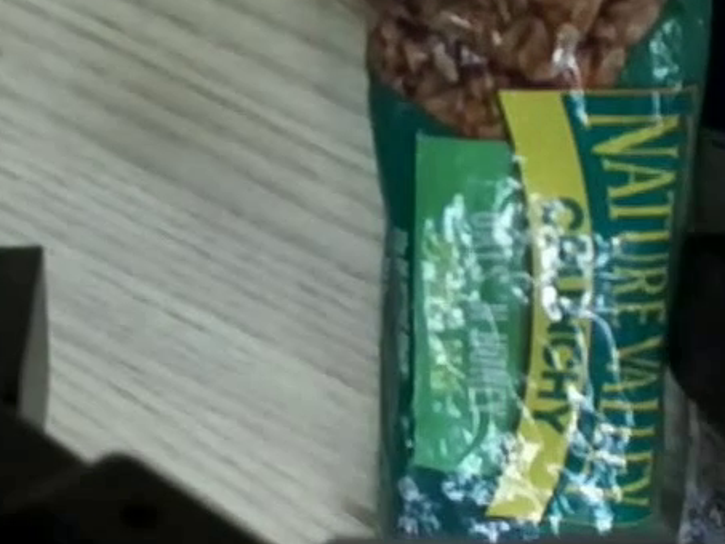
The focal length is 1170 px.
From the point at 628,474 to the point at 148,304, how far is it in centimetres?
7.7

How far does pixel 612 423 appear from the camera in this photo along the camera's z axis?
172mm

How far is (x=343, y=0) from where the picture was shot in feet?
0.572

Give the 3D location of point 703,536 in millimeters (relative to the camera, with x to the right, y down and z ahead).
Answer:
(48, 38, 187)

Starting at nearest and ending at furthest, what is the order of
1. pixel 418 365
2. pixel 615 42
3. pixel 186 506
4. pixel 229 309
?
pixel 186 506, pixel 615 42, pixel 418 365, pixel 229 309

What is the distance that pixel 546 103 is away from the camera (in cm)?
15.5

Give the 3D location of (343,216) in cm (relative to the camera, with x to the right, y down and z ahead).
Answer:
(-0.3, -0.9, 18.8)

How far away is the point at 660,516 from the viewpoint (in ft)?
0.603

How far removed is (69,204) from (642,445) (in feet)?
0.302

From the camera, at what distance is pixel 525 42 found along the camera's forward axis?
6.01 inches

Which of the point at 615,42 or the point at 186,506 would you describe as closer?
the point at 186,506

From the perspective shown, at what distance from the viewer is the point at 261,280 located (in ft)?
0.631

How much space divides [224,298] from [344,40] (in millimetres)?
47

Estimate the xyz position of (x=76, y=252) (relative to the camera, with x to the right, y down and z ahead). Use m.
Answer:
(-0.047, -0.003, 0.190)

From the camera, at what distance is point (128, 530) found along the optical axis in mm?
92

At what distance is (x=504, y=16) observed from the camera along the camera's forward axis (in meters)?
0.152

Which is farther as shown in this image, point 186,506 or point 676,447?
point 676,447

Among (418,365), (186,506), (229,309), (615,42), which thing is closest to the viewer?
(186,506)

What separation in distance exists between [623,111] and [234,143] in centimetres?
5.9

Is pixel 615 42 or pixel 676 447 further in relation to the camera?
pixel 676 447

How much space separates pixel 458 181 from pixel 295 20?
0.122 feet

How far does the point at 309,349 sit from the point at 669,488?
5.7cm

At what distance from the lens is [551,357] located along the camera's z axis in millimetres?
168
